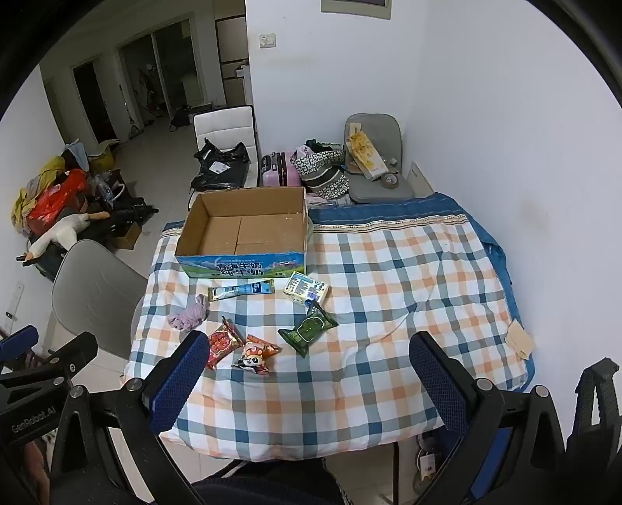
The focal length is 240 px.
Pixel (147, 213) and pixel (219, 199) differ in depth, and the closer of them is pixel (219, 199).
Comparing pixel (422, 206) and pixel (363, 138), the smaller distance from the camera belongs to pixel (422, 206).
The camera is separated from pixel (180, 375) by 82 millimeters.
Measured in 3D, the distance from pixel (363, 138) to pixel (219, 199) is 1049 millimeters.
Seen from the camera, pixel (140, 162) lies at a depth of 2583 millimeters.
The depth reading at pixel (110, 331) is 704 millimeters.
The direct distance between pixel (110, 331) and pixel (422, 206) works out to 1315 millimeters.
